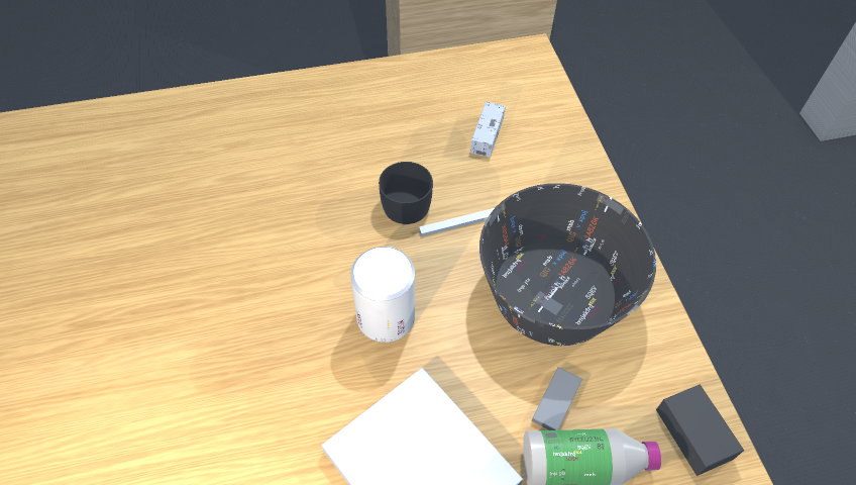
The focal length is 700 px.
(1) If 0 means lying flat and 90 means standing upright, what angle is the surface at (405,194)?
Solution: 0°.
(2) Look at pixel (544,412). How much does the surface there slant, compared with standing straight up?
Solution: 90°.
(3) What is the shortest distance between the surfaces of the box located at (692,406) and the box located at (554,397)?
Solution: 9.1 cm.
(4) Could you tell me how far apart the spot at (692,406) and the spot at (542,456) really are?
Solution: 19.4 cm.
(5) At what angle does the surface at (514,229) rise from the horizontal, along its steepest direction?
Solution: 74°.
